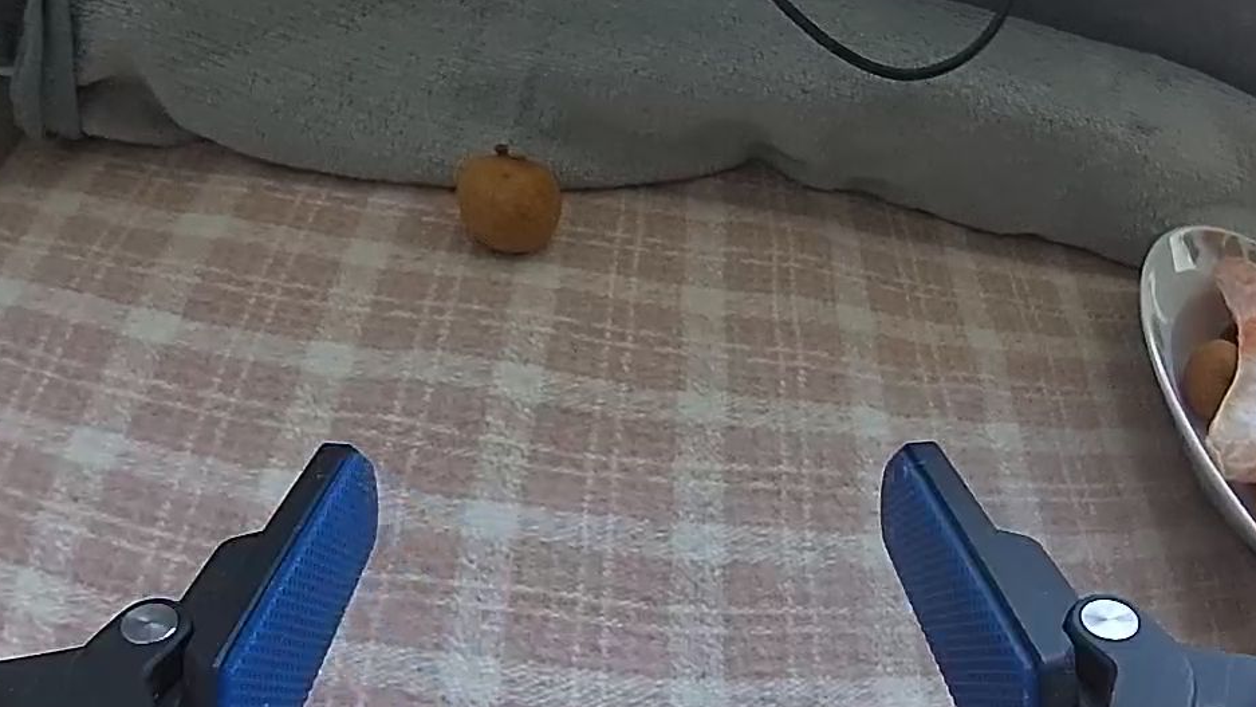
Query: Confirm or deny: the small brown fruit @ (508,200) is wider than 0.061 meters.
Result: No
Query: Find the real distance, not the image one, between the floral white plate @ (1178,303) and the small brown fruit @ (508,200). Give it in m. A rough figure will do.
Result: ~0.24 meters
